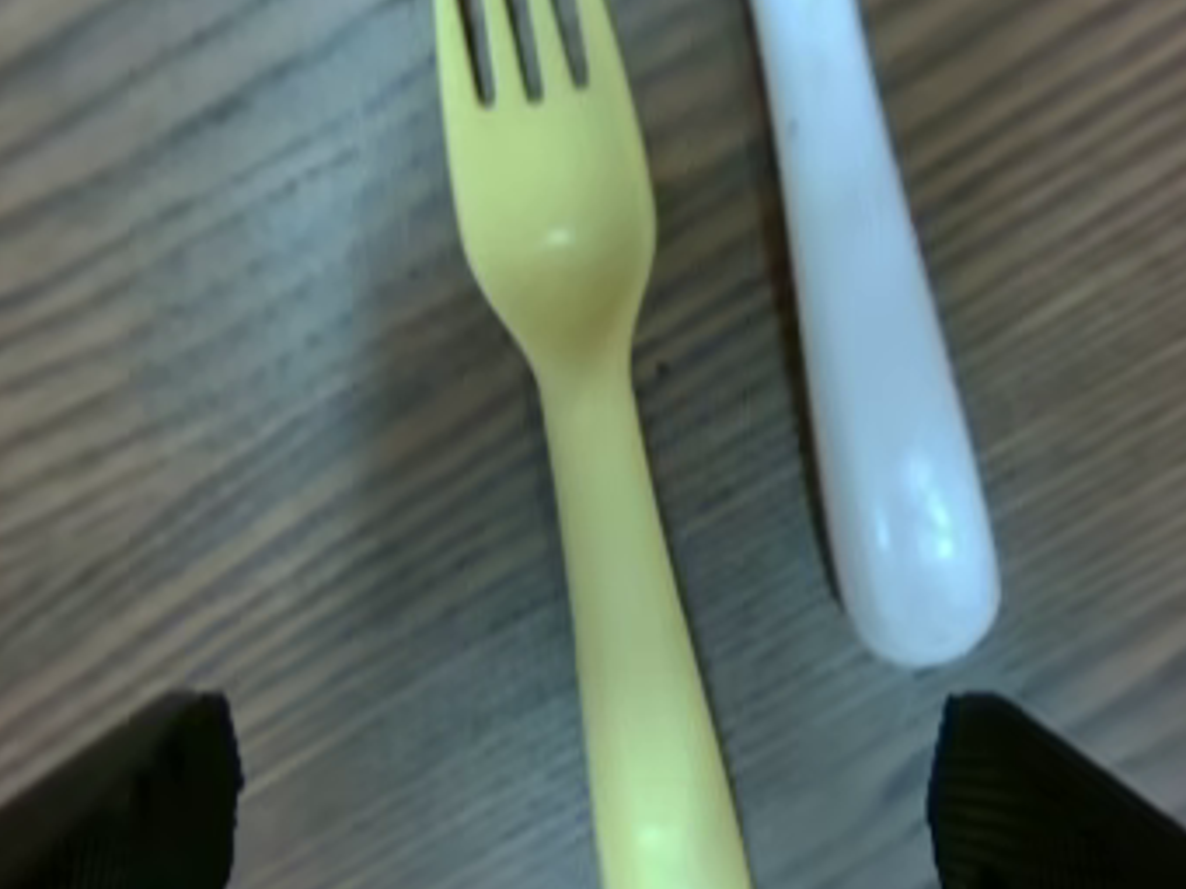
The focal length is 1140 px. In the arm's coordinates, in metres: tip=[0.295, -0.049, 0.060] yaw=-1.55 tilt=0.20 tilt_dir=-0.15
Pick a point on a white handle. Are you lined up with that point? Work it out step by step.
White handle: at (905, 507)
Going straight down, the gripper lands at: (550, 492)
Gap right in the image ≈ 0.047 m
Gap up in the image ≈ 0.001 m
Image right, in the arm's axes = (cos(yaw), sin(yaw)) = (cos(-1.55), sin(-1.55)) = (0.021, -1.000)
Image up, in the arm's axes = (-sin(yaw), cos(yaw)) = (1.000, 0.021)
Move = gap right × image right + gap up × image up = 0.047 × (0.021, -1.000) + 0.001 × (1.000, 0.021) = (0.002, -0.047) m
Target = tip + move = (0.295, -0.049) + (0.002, -0.047) = (0.297, -0.096) m
Length of the move = √(0.002² + (-0.047)²) = 0.047 m
Lined up (within 0.02 m)? 0.047 ≥ 0.02, so no
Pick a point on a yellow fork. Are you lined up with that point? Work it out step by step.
Yellow fork: at (549, 155)
Going straight down, the gripper lands at: (550, 492)
Gap right in the image ≈ -0.001 m
Gap up in the image ≈ 0.046 m
Image right, in the arm's axes = (cos(yaw), sin(yaw)) = (cos(-1.55), sin(-1.55)) = (0.021, -1.000)
Image up, in the arm's axes = (-sin(yaw), cos(yaw)) = (1.000, 0.021)
Move = gap right × image right + gap up × image up = -0.001 × (0.021, -1.000) + 0.046 × (1.000, 0.021) = (0.046, 0.002) m
Target = tip + move = (0.295, -0.049) + (0.046, 0.002) = (0.341, -0.047) m
Length of the move = √(0.046² + 0.002²) = 0.046 m
Lined up (within 0.02 m)? 0.046 ≥ 0.02, so no
